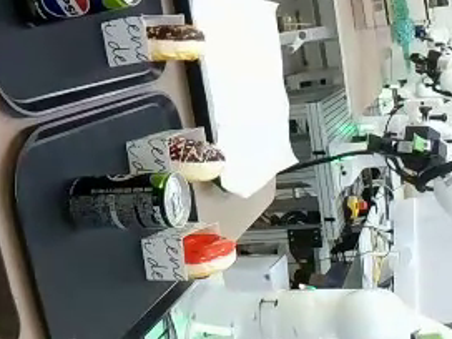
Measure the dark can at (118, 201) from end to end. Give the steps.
Physical size ~ 11.7 cm
Opposite edges: (68, 201), (190, 201)
Size in pixels = 190 - 68 = 122 px
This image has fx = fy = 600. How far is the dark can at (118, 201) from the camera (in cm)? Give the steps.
Depth = focal length * physical size / size in pixels = 600 * 11.7 / 122 = 57.5 cm
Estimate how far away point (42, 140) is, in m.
0.55
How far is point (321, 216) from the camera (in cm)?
279.5
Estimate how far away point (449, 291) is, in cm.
276.1
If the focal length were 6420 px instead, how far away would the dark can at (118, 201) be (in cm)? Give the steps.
Depth = focal length * physical size / size in pixels = 6420 * 11.7 / 122 = 615.7 cm
